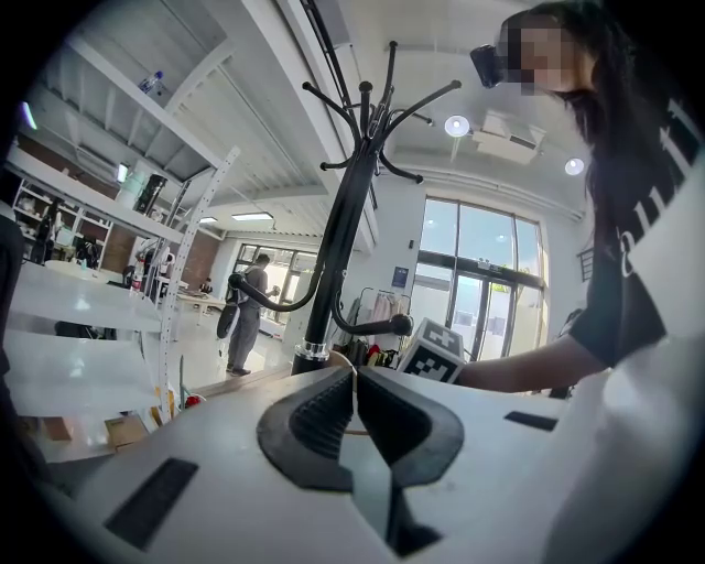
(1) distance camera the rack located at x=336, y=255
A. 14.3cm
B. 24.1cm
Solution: B. 24.1cm
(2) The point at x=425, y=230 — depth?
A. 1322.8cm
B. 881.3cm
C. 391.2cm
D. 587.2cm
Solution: C. 391.2cm
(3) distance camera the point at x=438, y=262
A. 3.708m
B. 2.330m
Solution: A. 3.708m
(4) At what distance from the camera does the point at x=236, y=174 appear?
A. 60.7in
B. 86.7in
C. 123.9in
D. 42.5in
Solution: B. 86.7in
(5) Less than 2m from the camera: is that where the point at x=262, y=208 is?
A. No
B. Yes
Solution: A. No
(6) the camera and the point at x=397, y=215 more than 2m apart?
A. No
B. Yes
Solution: B. Yes
